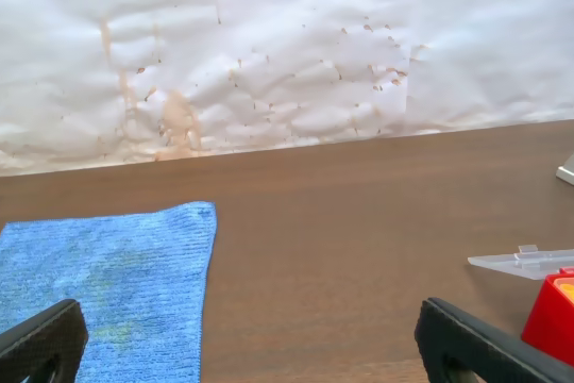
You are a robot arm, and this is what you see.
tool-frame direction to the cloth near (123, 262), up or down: Down
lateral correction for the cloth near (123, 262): Left
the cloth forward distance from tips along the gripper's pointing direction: 23 cm
